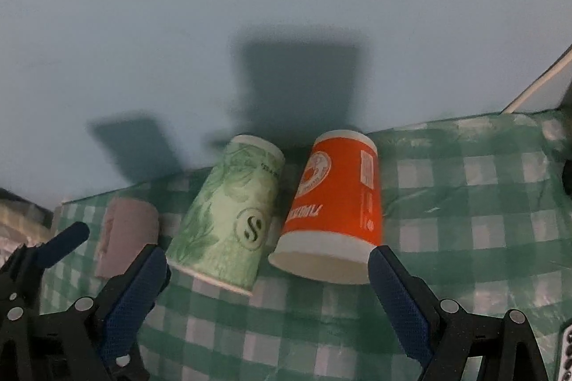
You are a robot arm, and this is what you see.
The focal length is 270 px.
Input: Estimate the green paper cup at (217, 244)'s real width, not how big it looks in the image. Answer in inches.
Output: 2.5 in.
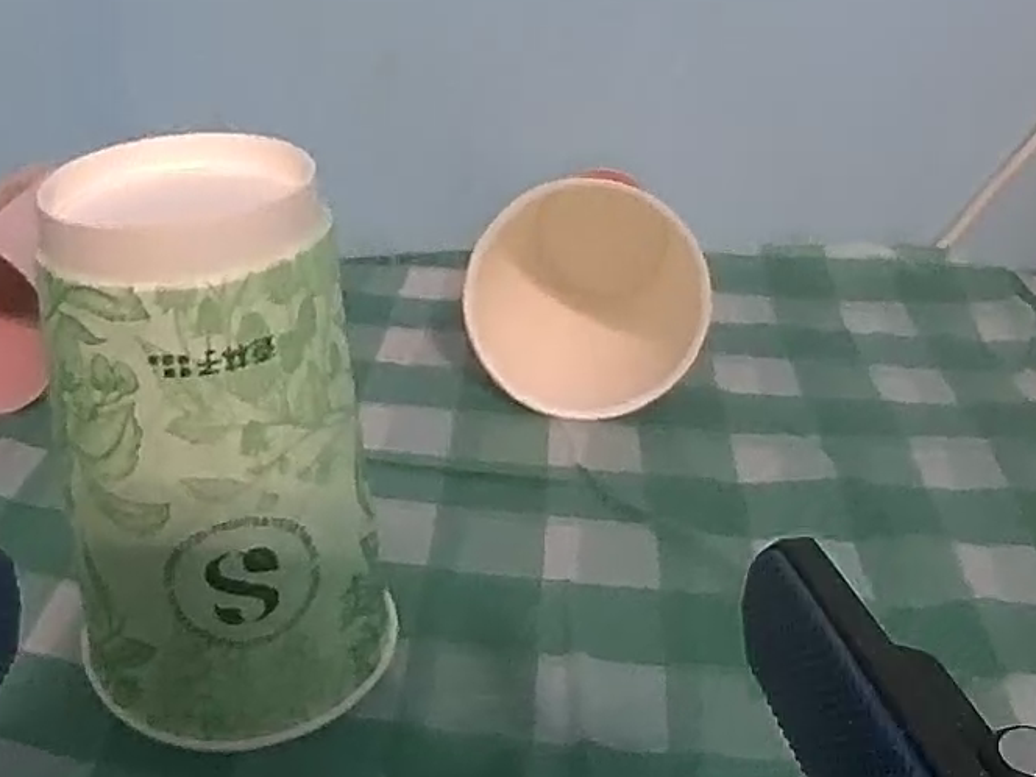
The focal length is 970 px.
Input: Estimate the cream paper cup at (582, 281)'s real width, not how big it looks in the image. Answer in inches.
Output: 3.5 in.
